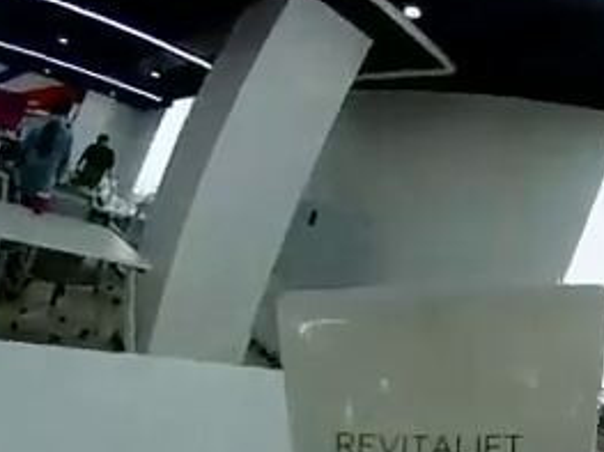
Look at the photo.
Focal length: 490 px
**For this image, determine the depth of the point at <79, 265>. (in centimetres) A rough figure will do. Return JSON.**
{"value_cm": 314}

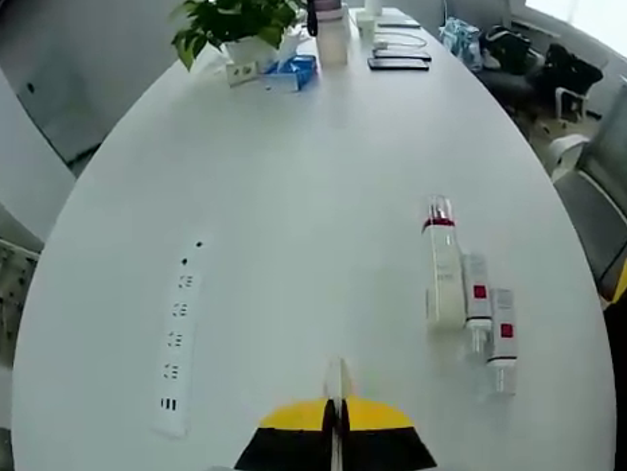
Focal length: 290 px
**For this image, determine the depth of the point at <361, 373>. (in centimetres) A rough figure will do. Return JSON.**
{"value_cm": 26}

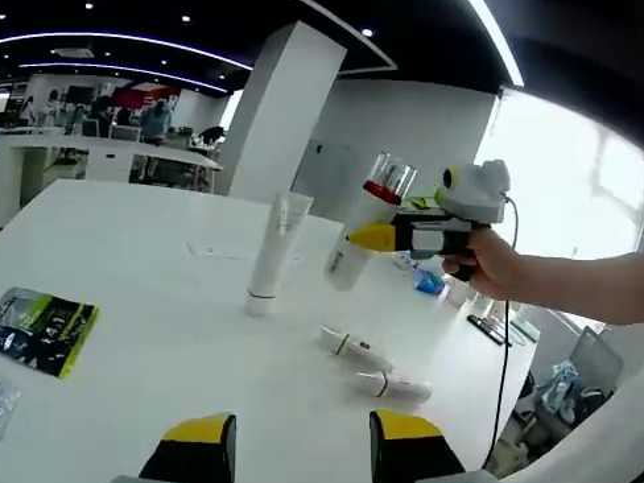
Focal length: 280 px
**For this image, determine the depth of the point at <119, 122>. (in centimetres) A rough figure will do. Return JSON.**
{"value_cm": 283}

